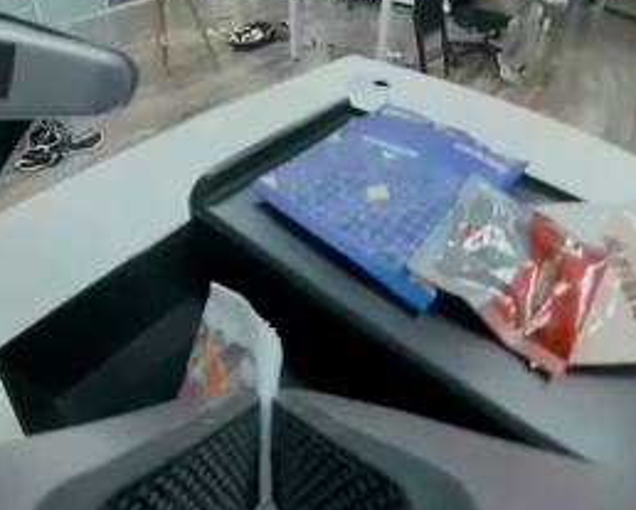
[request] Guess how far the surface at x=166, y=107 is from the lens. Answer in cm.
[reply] 200.8 cm.
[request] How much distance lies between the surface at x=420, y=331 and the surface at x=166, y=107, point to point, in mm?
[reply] About 2290 mm, straight-line.
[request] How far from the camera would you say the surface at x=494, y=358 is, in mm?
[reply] I'd say 128 mm.
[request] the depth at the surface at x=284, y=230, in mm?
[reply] About 166 mm from the camera.
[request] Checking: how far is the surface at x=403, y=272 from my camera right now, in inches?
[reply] Roughly 5.6 in.
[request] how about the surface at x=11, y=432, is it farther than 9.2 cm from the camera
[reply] Yes
